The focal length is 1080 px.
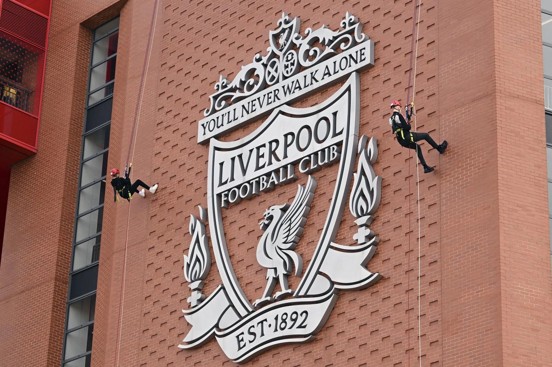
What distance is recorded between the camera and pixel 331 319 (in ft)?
87.0

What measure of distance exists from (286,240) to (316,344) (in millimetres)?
3050

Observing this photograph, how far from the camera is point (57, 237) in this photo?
37.4 metres

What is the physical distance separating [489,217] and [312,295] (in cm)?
524

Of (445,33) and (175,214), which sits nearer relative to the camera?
(445,33)

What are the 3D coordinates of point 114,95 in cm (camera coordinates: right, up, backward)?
(-571, 311, -3809)

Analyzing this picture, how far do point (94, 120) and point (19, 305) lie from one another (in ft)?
23.5

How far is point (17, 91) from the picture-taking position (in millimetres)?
40688

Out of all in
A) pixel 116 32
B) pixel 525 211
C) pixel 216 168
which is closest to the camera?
pixel 525 211

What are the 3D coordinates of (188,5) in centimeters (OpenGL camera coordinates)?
(-284, 580, -3522)

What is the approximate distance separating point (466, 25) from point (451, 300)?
6907 millimetres

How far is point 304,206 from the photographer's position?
28203mm

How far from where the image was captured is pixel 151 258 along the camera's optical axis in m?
32.5

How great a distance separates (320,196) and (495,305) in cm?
647

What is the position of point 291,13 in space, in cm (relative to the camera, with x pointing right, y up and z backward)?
(45, 493, -3125)

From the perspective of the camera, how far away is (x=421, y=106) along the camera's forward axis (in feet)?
87.6

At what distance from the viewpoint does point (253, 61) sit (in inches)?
1247

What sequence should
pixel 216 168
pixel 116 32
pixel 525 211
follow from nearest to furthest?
pixel 525 211, pixel 216 168, pixel 116 32

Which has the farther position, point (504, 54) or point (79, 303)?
point (79, 303)

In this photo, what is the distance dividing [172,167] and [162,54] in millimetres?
4473

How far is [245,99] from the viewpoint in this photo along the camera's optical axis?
31.4 meters

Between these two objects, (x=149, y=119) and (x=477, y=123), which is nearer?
(x=477, y=123)

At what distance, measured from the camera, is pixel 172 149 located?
3338 centimetres
